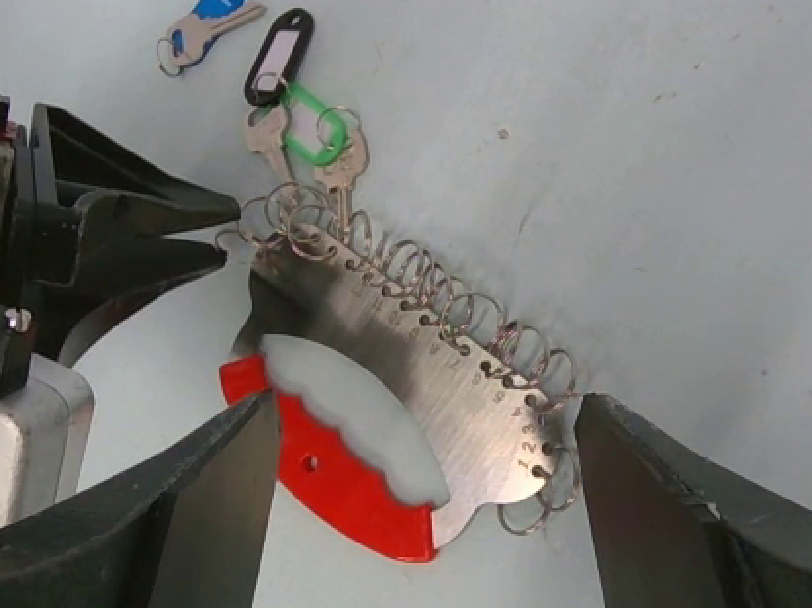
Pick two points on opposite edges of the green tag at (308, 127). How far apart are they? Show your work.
Real span ≈ 2.4 cm
Edge pixels: (293, 152), (325, 102)
Apparent span = sqrt((325 - 293)^2 + (152 - 102)^2) = 59 px
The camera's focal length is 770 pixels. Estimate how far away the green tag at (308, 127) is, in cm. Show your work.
Distance = focal length * real span / apparent span = 770 * 2.4 / 59 = 31.3 cm
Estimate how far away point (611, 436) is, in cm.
12.3
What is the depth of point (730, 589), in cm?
7.4
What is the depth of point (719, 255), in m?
0.251
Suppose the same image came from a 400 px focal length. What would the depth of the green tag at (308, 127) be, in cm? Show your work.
Distance = focal length * real span / apparent span = 400 * 2.4 / 59 = 16.3 cm
